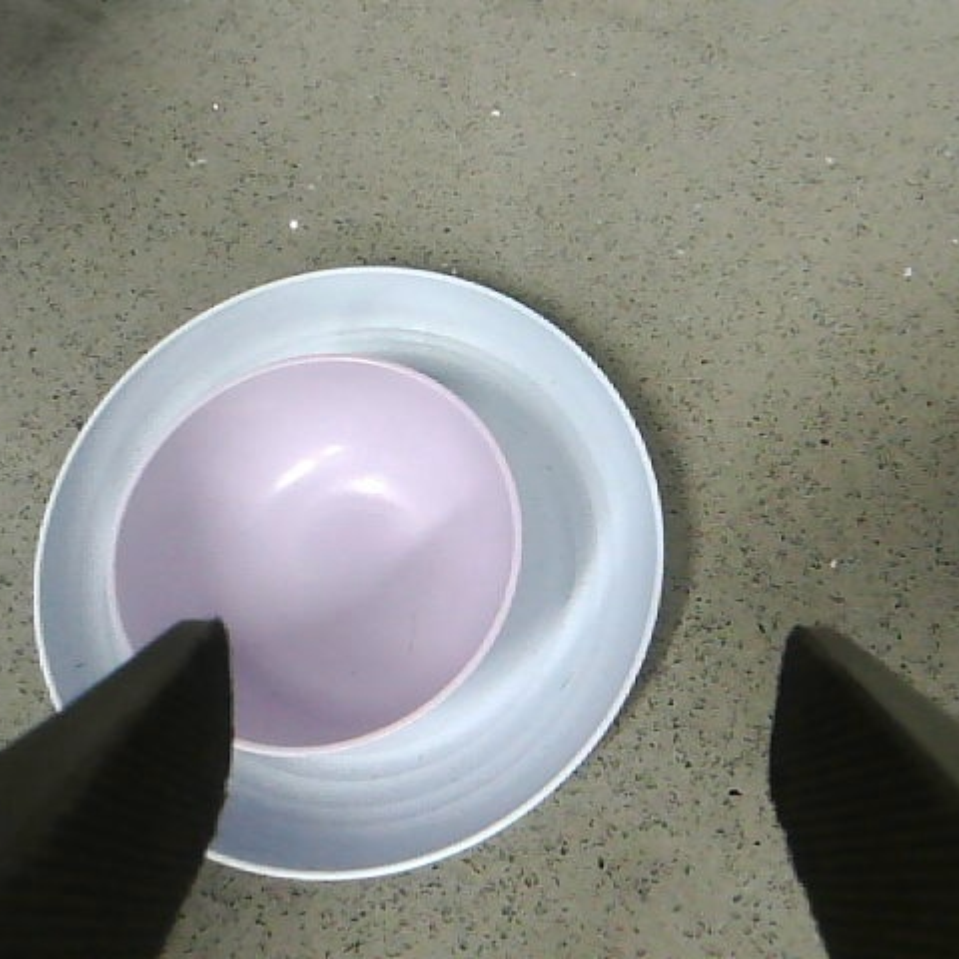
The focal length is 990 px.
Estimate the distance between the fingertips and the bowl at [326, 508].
I estimate 267 mm.
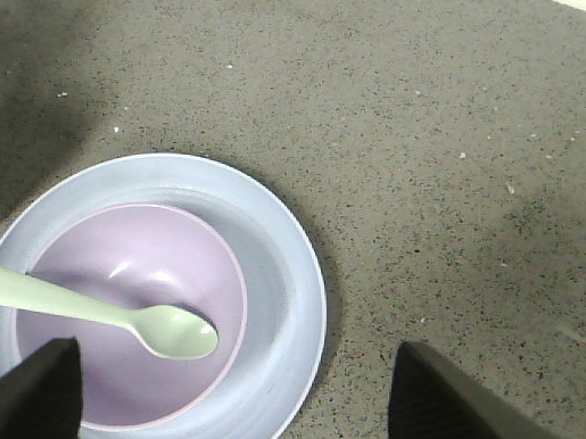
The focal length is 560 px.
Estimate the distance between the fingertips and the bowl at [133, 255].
I estimate 265 mm.
